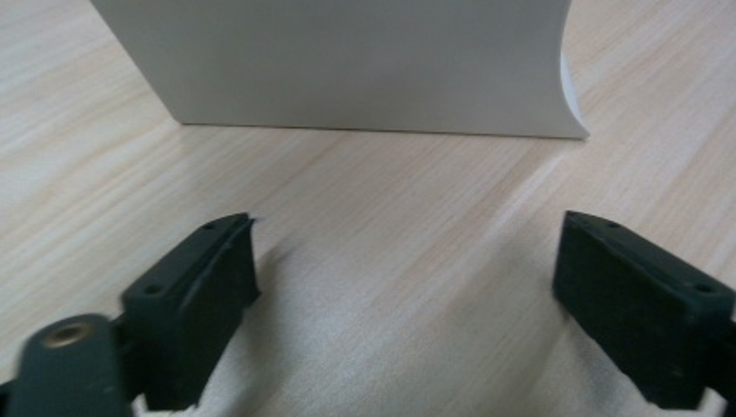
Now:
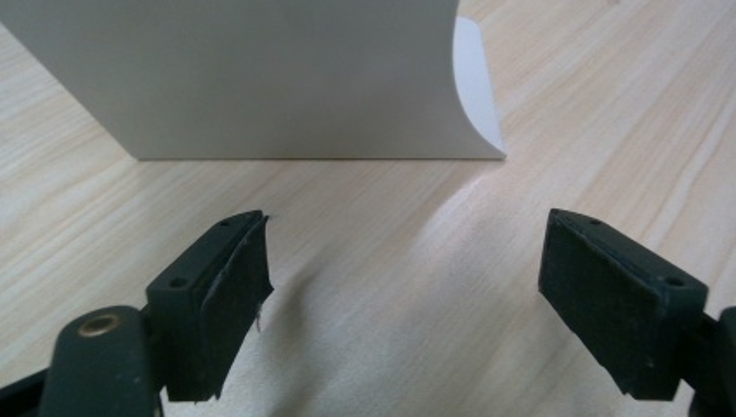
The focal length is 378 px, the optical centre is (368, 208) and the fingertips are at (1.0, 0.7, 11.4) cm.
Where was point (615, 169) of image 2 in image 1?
[711, 154]
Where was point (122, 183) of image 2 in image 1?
[164, 148]
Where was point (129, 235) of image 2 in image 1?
[173, 204]
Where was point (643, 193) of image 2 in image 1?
out of view
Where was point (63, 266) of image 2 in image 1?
[101, 235]
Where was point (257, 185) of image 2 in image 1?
[312, 156]
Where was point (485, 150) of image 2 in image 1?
[568, 128]
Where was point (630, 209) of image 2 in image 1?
[731, 198]
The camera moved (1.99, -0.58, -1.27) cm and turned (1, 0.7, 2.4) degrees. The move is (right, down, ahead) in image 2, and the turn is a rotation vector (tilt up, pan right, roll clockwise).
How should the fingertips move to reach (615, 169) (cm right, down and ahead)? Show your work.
Same point in image 1: (711, 154)
Lens distortion: small
With the camera's turn undone = (711, 154) rotated by (-1, -0.7, -2.4) degrees = (699, 147)
Disparity in x = 699 - 615 = 84 px
Pixels from centre = 699 - 368 = 331 px
Depth = (focal length · move right - pixels from centre · move ahead) / disparity = (378 · 1.99 - 331 · (-1.27)) / 84 = (752.22 - (-420.37)) / 84 = 1172.59 / 84 = 14.0 cm
Right of the camera = (x - centre x) · depth / focal length = (615 - 368) · 14.0 / 378 = 9.1 cm
Down from the camera = (y - centre y) · depth / focal length = (169 - 208) · 14.0 / 378 = -1.4 cm
From the fingertips = (right, down, depth) - fingertips = (9.1, -1.4, 14.0) - (1.0, 0.7, 11.4) = (8.1, -2.1, 2.6) cm
Between the fingers? no
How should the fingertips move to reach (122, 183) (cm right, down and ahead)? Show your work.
Same point in image 1: (164, 148)
Lens distortion: small
With the camera's turn undone = (164, 148) rotated by (-1, -0.7, -2.4) degrees = (156, 163)
Disparity in x = 156 - 122 = 34 px
Pixels from centre = 156 - 368 = -212 px
Depth = (focal length · move right - pixels from centre · move ahead) / disparity = (378 · 1.99 - (-212) · (-1.27)) / 34 = (752.22 - 269.24) / 34 = 482.98 / 34 = 14.2 cm
Right of the camera = (x - centre x) · depth / focal length = (122 - 368) · 14.2 / 378 = -9.2 cm
Down from the camera = (y - centre y) · depth / focal length = (183 - 208) · 14.2 / 378 = -0.9 cm
From the fingertips = (right, down, depth) - fingertips = (-9.2, -0.9, 14.2) - (1.0, 0.7, 11.4) = (-10.2, -1.6, 2.8) cm
Between the fingers? no
